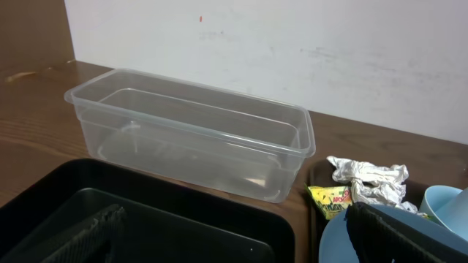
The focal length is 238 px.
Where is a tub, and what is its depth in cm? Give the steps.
Pixel: (198, 139)
Edge pixels: (74, 106), (304, 158)
Apparent span = sqrt((304 - 74)^2 + (158 - 106)^2) = 236 px
Physical span ≈ 28.5 cm
Distance = focal length * physical span / apparent span = 238 * 28.5 / 236 = 28.7 cm
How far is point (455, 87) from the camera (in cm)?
51.7
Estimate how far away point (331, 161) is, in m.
0.398
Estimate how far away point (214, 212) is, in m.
0.269
